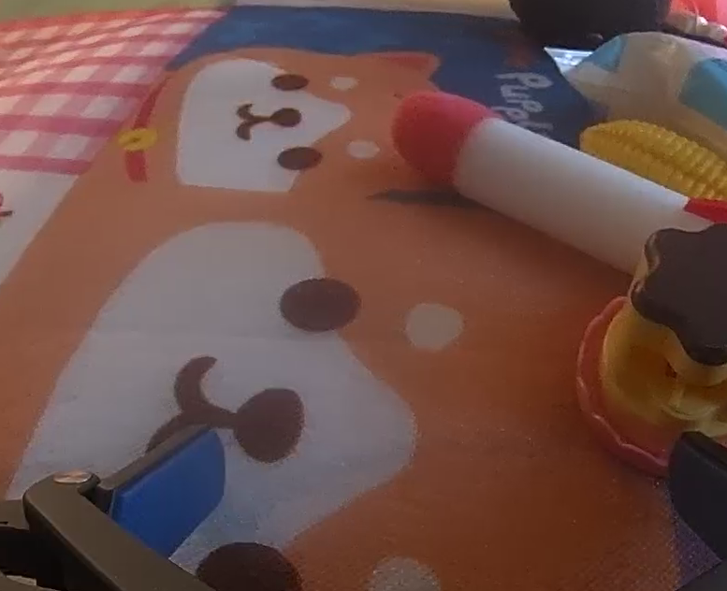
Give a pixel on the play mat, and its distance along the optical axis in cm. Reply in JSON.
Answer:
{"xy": [86, 250], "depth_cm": 22.0}

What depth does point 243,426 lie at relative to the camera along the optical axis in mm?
168

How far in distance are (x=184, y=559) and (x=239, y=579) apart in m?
0.01

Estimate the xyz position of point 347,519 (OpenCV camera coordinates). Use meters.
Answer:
(-0.004, 0.049, 0.149)

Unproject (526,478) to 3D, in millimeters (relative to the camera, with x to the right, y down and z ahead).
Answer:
(37, 43, 156)

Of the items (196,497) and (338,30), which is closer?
(196,497)

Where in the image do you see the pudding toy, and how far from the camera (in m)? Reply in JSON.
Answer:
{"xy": [690, 353], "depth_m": 0.132}

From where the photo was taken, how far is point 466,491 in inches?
6.06

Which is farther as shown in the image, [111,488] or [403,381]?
[403,381]

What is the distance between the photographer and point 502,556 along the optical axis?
0.464 feet

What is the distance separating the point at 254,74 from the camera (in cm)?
31.0

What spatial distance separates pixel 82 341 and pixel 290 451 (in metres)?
0.07

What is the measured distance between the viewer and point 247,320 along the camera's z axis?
0.642ft

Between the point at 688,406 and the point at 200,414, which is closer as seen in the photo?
the point at 688,406

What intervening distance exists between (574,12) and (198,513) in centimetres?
29.4

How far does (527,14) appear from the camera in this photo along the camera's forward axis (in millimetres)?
331

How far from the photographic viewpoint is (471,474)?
15.8 centimetres

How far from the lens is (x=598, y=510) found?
0.487ft
